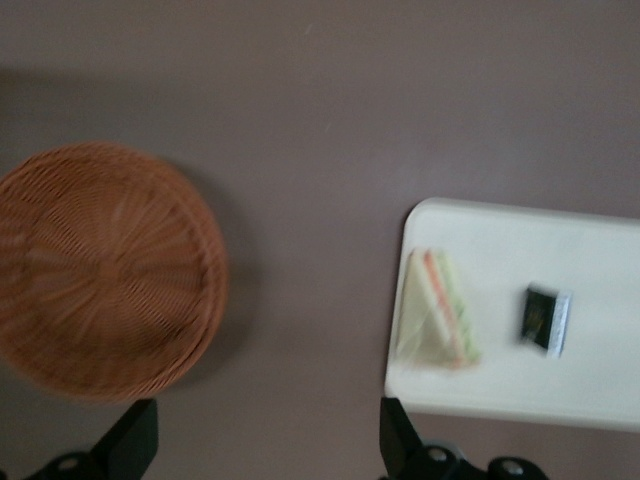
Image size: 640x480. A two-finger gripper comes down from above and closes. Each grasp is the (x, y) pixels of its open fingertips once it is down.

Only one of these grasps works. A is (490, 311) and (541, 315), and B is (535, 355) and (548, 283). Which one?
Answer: B

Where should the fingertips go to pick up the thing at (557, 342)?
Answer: [[527, 352], [559, 287]]

